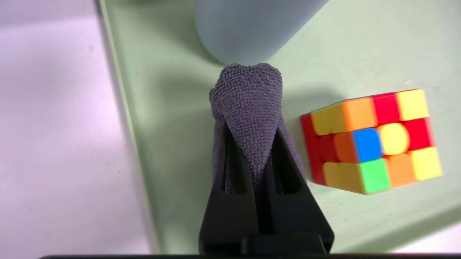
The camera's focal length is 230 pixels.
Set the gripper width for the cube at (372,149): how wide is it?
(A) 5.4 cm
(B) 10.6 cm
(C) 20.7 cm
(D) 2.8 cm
A
